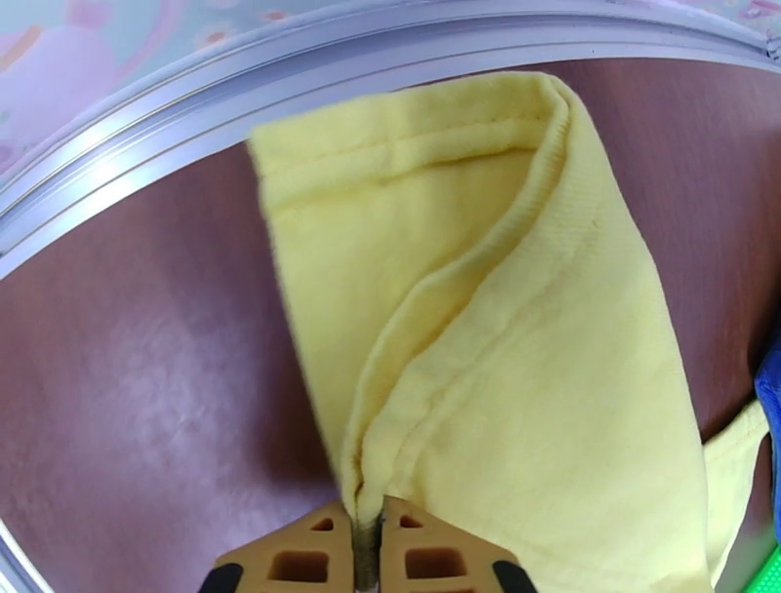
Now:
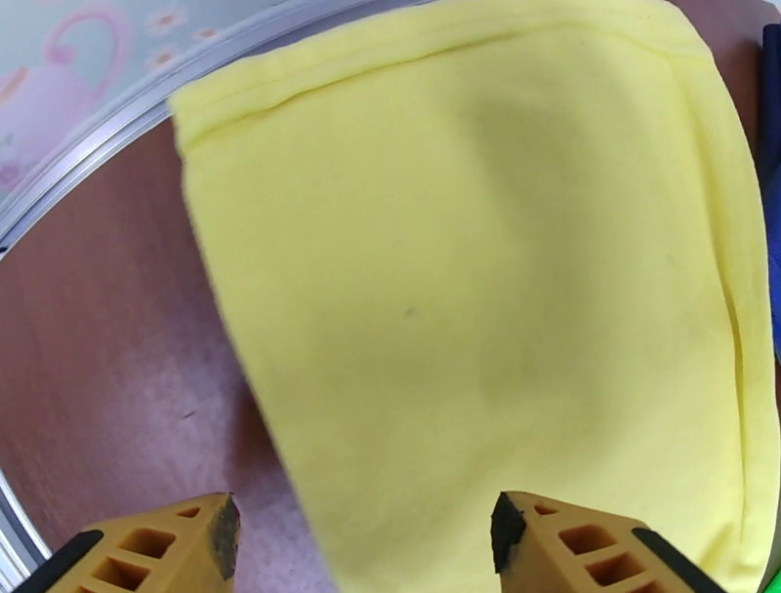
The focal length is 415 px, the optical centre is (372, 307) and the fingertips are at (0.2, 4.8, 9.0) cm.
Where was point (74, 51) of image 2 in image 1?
[106, 11]
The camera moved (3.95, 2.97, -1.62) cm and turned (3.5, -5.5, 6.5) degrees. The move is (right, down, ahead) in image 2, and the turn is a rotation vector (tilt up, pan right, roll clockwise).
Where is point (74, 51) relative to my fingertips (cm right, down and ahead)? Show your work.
Same point in image 1: (106, 11)
Lens distortion: too large to triangulate
Depth by eye ~ 9.9 cm
Right of the camera ~ -11.6 cm
Down from the camera ~ -10.0 cm
Offset = (right, down, depth) - fingertips = (-11.6, -10.0, 9.9) - (0.2, 4.8, 9.0) = (-11.8, -14.8, 0.9) cm
Between the fingers? no
